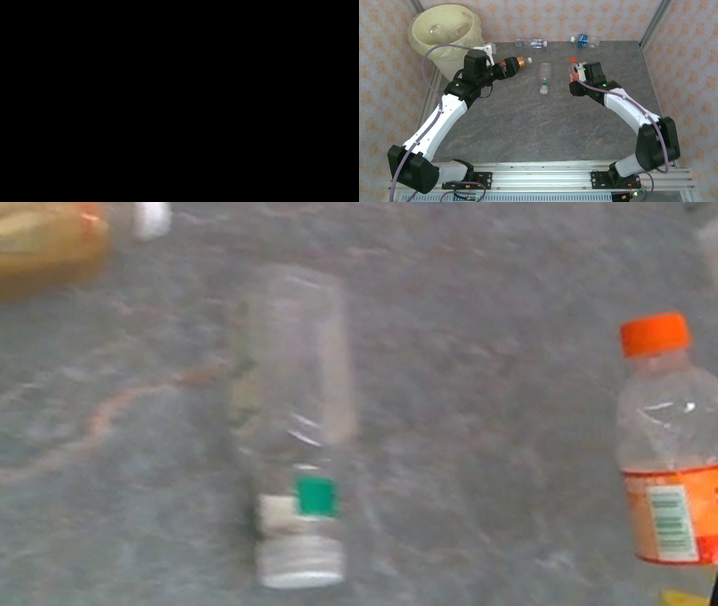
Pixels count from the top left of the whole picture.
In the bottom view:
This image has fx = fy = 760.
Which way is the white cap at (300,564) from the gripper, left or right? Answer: left
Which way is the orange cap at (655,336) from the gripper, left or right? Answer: right
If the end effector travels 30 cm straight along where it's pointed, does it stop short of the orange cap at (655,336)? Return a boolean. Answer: false
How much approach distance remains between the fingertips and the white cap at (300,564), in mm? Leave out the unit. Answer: 197
